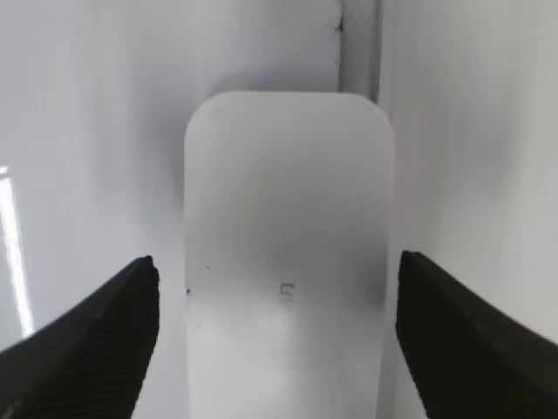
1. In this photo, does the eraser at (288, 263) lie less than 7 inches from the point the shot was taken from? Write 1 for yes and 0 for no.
1
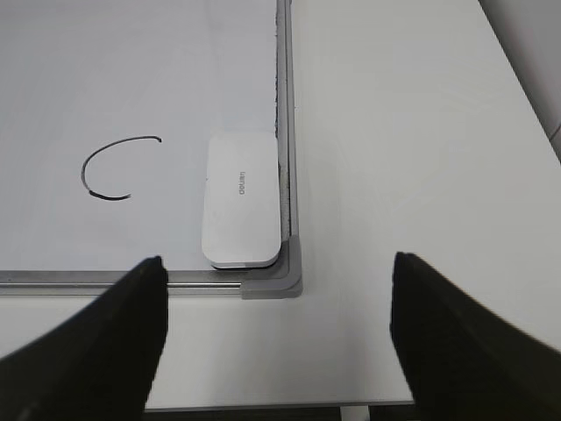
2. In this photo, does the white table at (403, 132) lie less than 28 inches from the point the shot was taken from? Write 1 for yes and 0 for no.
1
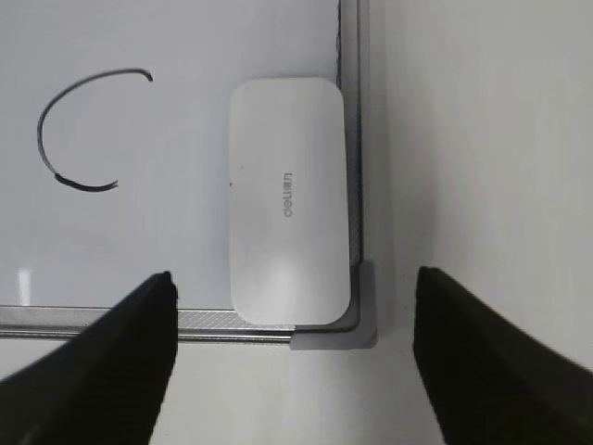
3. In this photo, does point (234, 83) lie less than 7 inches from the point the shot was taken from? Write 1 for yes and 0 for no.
0
